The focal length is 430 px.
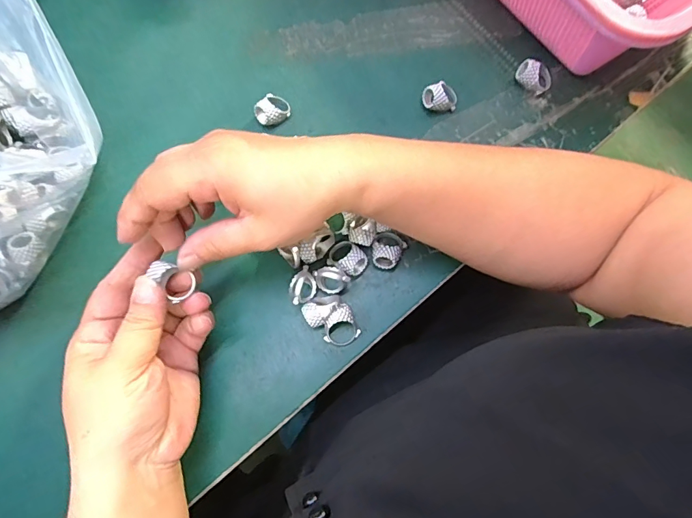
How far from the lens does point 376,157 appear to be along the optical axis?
0.786 ft

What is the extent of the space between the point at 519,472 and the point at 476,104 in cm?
27.8

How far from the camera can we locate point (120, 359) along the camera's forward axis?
0.740ft

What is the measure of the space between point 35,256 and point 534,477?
31.2 cm

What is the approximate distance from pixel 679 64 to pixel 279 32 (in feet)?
1.092

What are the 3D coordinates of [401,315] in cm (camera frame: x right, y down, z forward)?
(4.0, 4.0, 30.9)

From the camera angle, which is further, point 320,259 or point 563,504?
point 320,259

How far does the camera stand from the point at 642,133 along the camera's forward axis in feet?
3.717

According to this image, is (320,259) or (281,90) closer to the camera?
(320,259)

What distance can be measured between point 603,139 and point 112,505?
15.99 inches

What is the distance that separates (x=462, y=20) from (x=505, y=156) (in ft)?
0.573

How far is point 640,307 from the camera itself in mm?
246

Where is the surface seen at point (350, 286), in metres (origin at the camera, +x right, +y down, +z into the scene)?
(0.004, 0.020, 0.312)

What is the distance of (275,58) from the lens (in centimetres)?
36.0

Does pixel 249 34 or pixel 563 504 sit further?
pixel 249 34

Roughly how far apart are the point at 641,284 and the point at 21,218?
1.244 ft

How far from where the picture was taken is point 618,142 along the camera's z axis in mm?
1122

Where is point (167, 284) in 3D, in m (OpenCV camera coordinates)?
(-0.109, 0.016, 0.264)

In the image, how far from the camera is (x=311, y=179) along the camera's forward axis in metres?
0.225

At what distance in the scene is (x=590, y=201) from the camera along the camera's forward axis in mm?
259

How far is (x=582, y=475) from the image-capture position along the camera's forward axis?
155 millimetres

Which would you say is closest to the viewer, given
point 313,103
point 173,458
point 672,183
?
point 173,458

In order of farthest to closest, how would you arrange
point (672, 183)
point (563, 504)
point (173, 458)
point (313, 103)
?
point (313, 103) → point (672, 183) → point (173, 458) → point (563, 504)
